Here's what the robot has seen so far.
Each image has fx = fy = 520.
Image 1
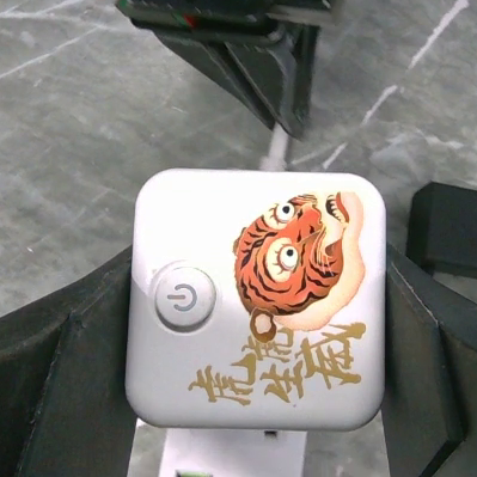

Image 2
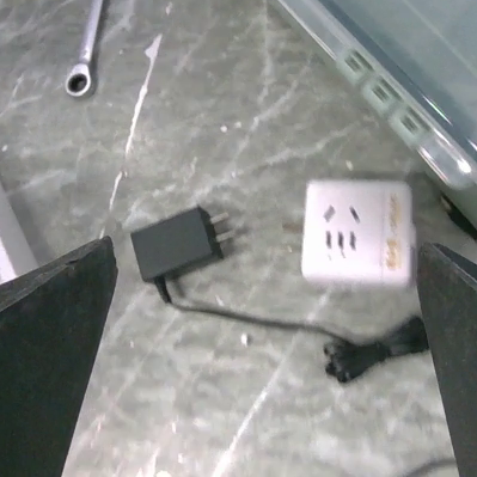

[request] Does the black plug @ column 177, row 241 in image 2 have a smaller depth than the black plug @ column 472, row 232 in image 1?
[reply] No
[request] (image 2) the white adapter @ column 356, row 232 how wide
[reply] 2.3 inches
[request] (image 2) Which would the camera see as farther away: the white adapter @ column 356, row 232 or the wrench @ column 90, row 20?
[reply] The wrench
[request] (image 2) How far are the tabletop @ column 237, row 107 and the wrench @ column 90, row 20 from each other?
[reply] 5.8 inches
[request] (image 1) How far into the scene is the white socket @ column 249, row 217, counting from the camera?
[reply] 4.4 inches
